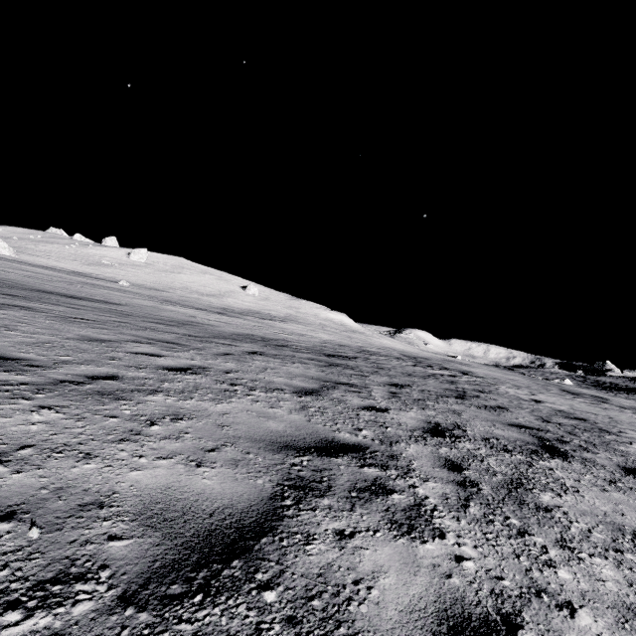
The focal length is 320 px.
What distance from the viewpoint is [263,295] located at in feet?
253

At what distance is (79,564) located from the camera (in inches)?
50.2

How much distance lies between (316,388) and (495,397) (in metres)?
8.47

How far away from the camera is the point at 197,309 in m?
27.6

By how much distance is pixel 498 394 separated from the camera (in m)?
13.2

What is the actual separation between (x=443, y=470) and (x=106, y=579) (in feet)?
9.69

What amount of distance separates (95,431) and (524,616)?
9.40 feet

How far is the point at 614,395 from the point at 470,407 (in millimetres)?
77110

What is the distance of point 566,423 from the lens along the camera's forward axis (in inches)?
346

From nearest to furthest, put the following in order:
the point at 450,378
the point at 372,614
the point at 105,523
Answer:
the point at 372,614, the point at 105,523, the point at 450,378

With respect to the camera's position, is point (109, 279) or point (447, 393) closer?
point (447, 393)

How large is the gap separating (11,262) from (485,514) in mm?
44787

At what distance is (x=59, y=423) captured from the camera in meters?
2.39

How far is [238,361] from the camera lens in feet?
23.5

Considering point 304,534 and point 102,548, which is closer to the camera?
point 102,548

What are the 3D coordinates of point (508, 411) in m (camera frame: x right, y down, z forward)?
(5.15, 2.54, 8.60)

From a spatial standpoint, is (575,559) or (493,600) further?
(575,559)

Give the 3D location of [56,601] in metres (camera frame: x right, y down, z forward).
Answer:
(-0.92, 0.99, 1.11)

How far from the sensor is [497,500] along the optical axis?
2803mm

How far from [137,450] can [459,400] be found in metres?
8.30

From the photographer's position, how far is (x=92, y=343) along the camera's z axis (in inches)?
221

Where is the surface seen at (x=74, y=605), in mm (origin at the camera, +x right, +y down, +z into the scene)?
(-855, 1008, 1114)

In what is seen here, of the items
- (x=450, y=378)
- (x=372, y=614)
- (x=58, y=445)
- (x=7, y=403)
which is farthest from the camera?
(x=450, y=378)
